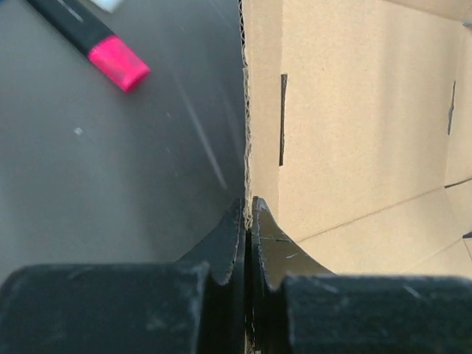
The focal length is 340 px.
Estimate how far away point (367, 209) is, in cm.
28.5
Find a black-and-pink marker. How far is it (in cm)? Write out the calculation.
Position in the image: (72, 19)
Endpoints: (65, 37), (89, 11)
Apparent span = √((89 - 65)² + (37 - 11)²) = 35 px
Physical span ≈ 2.5 cm
Depth = focal length × physical span / apparent span = 340 × 2.5 / 35 = 24.3 cm
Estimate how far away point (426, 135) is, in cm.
32.3
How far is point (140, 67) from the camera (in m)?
0.235
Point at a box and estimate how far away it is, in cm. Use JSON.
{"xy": [383, 100], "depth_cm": 27.2}
